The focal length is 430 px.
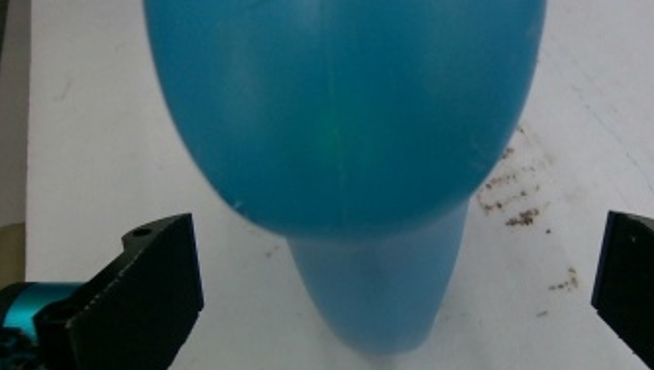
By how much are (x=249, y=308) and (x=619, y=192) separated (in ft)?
0.59

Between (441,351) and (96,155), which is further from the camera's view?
(96,155)

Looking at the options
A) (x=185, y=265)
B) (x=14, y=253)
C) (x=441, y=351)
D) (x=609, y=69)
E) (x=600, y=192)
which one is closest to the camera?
(x=185, y=265)

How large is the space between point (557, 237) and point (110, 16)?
1.024 ft

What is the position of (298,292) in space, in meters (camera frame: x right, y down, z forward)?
(-0.013, 0.049, 0.192)

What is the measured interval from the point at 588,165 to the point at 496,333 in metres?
0.10

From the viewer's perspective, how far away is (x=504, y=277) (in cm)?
18.0

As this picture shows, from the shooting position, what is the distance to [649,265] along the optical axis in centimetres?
7.8

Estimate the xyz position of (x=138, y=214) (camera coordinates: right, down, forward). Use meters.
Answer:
(-0.098, 0.015, 0.225)

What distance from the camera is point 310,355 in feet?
0.58

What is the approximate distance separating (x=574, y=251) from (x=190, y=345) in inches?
6.87

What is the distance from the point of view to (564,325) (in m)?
0.17

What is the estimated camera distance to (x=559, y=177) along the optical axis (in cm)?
19.8

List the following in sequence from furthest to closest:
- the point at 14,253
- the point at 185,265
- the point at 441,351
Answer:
the point at 14,253, the point at 441,351, the point at 185,265

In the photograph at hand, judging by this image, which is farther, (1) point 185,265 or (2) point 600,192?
(2) point 600,192

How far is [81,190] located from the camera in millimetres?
239

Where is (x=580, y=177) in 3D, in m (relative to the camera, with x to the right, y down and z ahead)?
(0.121, -0.004, 0.196)

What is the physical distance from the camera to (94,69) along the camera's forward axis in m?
0.28

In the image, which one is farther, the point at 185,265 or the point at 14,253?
the point at 14,253

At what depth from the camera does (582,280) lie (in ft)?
0.57

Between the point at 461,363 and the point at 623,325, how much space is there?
9.3 centimetres

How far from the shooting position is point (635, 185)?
0.624ft

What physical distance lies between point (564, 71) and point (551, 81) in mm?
10
